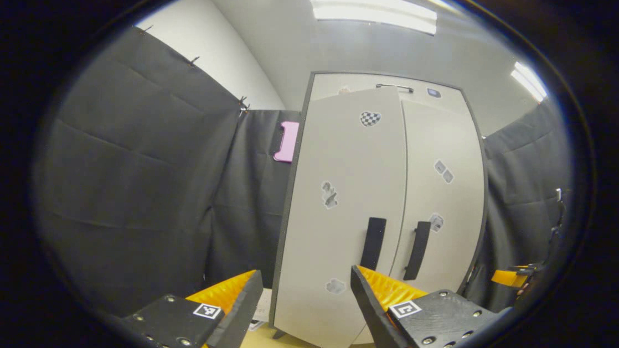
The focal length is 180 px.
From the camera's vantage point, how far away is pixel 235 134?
125.3 cm

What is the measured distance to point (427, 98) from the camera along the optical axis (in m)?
0.460

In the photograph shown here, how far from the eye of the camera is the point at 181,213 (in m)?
0.842

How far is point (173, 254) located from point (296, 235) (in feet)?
3.026

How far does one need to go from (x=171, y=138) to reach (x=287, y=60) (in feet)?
5.839

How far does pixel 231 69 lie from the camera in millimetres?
1377

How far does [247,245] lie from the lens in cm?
101.2

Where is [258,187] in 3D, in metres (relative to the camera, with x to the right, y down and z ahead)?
(-0.330, 0.097, 1.116)

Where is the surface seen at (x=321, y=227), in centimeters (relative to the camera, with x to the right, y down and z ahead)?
(2.9, 13.8, 38.8)

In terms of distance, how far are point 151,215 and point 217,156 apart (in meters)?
0.660

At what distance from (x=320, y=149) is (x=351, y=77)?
1.189 feet

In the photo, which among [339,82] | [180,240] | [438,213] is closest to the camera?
[438,213]

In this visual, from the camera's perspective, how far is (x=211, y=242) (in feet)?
3.401

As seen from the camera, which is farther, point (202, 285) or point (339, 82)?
point (202, 285)

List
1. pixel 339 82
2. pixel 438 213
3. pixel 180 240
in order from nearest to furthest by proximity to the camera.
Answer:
pixel 438 213 → pixel 339 82 → pixel 180 240

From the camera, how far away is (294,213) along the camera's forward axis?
1.422 feet

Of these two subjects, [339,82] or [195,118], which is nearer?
[339,82]

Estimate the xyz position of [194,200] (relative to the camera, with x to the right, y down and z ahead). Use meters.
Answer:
(-0.737, 0.181, 0.946)

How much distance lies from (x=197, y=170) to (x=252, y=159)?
389 mm

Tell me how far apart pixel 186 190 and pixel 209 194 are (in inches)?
7.66

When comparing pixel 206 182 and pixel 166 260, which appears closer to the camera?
pixel 166 260

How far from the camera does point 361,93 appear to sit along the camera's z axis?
17.01 inches

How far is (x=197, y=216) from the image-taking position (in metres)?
0.958
